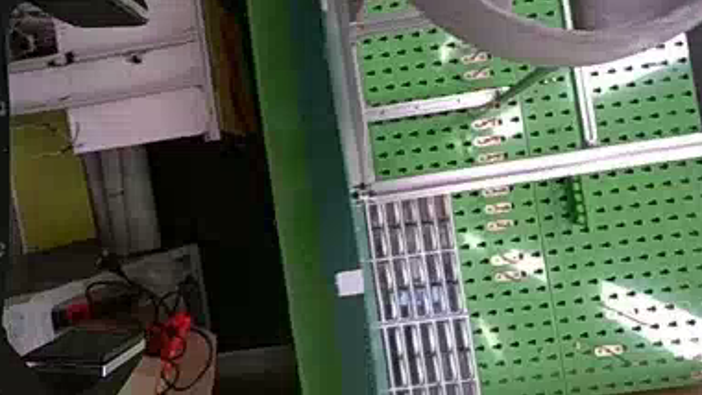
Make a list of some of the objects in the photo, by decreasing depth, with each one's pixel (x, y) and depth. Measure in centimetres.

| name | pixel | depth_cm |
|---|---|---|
| yellow panel | [52, 196] | 100.2 |
| red cable connector | [167, 340] | 72.8 |

